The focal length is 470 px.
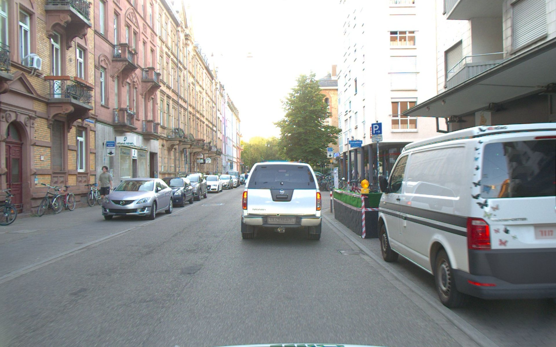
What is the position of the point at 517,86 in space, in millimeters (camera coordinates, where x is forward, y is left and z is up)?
(12599, -6322, 2163)

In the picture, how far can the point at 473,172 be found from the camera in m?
4.95

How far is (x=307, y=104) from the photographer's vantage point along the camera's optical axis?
5365 centimetres

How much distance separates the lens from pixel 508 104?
14408 mm

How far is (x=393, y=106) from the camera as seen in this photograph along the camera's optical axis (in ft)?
124

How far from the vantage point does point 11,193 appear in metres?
14.9

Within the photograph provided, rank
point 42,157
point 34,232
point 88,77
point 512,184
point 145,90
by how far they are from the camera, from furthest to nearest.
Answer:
point 145,90, point 88,77, point 42,157, point 34,232, point 512,184

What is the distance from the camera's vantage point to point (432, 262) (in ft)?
19.8

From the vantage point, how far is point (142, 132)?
1286 inches

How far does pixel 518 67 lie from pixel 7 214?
15.0 m

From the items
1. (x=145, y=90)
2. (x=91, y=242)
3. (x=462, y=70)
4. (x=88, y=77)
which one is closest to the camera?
(x=91, y=242)

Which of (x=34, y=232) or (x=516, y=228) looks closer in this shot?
(x=516, y=228)

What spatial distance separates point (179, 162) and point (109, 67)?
2001 centimetres

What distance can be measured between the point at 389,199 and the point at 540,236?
12.1ft

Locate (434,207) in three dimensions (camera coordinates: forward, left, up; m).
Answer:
(5.82, -1.89, -0.44)

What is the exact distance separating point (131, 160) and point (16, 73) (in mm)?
13479

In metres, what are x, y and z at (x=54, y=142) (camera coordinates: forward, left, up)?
(19.79, 9.68, 1.15)

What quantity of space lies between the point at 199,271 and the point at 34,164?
1339cm

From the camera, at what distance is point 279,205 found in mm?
9884

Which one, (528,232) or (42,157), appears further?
(42,157)

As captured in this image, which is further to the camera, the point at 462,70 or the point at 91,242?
the point at 462,70

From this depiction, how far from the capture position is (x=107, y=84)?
26.1 meters

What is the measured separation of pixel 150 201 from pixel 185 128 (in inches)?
1350
